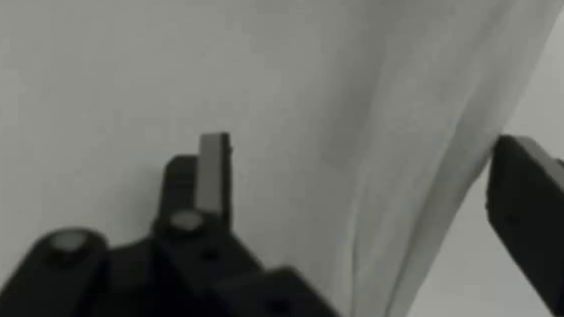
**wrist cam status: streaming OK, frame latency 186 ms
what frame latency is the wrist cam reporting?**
The wrist cam reports a frame latency of 186 ms.

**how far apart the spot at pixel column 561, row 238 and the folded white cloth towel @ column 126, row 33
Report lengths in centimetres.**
About 11.5 cm.

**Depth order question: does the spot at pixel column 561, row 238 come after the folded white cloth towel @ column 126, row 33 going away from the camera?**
No

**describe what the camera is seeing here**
A blurry greyscale close-up of pale, cloth-like material with folds running down it, with dark gripper parts at the lower left and right edge.

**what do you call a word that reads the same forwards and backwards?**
A palindrome

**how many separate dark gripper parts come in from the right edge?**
There is one.

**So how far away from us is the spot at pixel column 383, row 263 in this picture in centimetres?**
21.5 cm, roughly.

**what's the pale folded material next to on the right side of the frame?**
It's next to a dark gripper finger.

